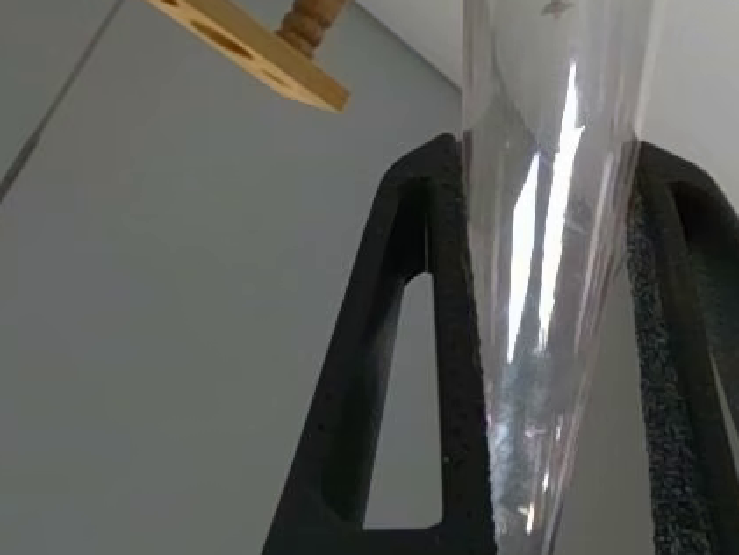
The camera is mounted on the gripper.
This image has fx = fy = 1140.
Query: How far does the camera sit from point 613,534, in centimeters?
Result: 90.1
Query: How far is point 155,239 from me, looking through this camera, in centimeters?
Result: 60.6
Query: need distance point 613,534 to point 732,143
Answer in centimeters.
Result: 50.9
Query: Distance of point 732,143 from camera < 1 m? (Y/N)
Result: Y
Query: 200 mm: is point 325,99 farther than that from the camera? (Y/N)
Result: Y
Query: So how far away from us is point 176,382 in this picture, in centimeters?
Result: 64.1
